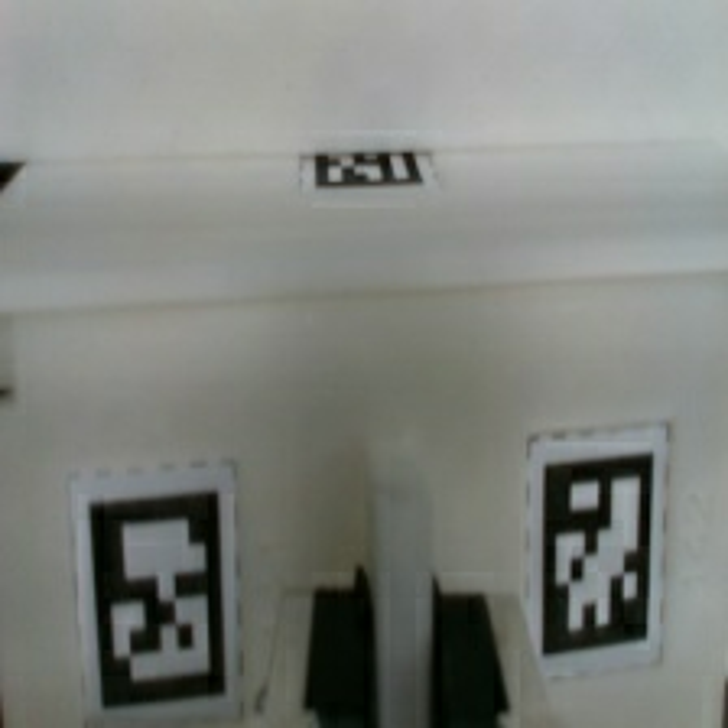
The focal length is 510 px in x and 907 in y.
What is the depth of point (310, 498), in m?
0.089
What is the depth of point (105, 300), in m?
0.074
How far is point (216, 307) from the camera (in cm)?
7.8
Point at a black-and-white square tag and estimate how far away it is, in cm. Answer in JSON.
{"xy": [154, 550], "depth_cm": 8.8}
